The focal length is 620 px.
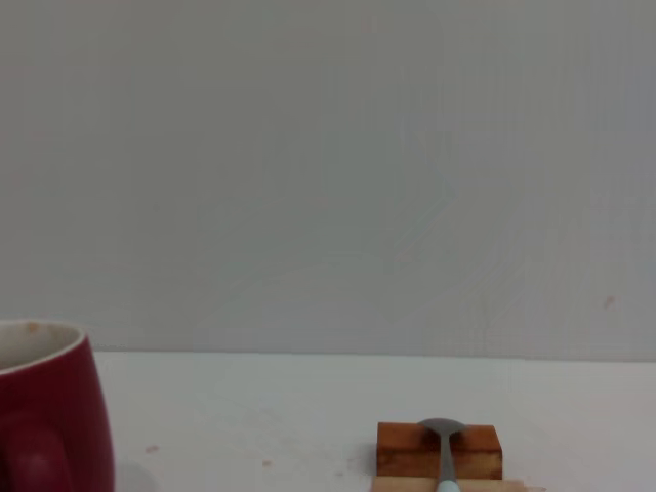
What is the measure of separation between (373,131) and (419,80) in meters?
0.05

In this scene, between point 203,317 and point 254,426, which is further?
point 203,317

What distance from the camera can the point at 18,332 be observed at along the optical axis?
0.28 meters

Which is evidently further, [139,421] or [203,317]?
[203,317]

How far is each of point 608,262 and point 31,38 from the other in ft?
1.43

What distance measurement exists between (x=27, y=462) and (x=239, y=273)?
0.913 feet

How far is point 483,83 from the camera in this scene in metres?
0.42

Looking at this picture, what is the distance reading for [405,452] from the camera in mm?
303

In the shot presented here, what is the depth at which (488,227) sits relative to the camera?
443 mm

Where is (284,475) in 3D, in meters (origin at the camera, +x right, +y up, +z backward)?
(-0.025, -0.113, -0.309)

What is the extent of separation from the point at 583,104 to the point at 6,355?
36.8 cm

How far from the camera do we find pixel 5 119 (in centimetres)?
45.6

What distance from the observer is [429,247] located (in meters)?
0.45

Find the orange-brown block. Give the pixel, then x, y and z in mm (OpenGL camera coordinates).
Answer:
(434, 450), at (48, -99, -303)

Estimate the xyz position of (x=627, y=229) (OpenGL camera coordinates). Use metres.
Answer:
(0.203, 0.013, -0.434)

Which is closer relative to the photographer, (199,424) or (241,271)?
(199,424)

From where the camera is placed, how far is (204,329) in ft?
1.60

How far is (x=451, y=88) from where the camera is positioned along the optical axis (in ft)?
1.38
